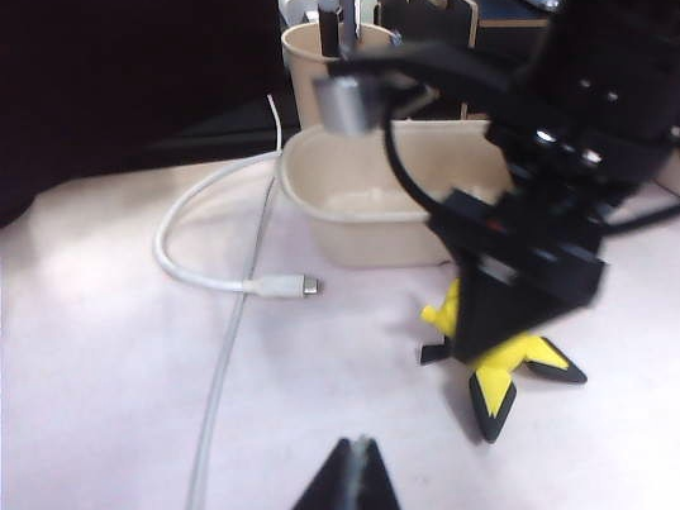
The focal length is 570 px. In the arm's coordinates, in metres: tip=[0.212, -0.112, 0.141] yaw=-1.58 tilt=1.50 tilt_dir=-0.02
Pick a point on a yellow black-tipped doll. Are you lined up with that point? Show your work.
Yellow black-tipped doll: pixel (490, 381)
Where the gripper would land if lowered vertically: below the picture
Offset right in the picture ≈ 0.046 m
Offset up in the picture ≈ 0.114 m
Picture right, in the arm's axes = (cos(yaw), sin(yaw)) = (cos(-1.58), sin(-1.58)) = (-0.009, -1.000)
Picture up, in the arm's axes = (-sin(yaw), cos(yaw)) = (1.000, -0.009)
Move = offset right × picture right + offset up × picture up = 0.046 × (-0.009, -1.000) + 0.114 × (1.000, -0.009) = (0.114, -0.047) m
Target = tip + move = (0.212, -0.112) + (0.114, -0.047) = (0.326, -0.159) m
Length of the move = √(0.114² + (-0.047)²) = 0.123 m
Lined up (within 0.02 m)? 0.123 ≥ 0.02, so no
